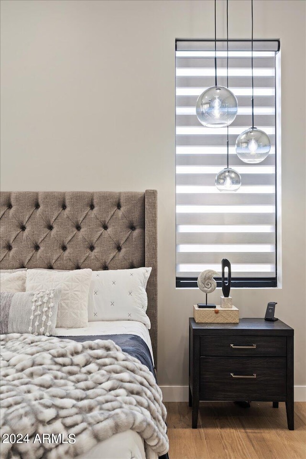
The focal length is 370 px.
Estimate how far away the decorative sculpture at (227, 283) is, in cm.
247.5
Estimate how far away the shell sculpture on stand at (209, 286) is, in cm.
245.3
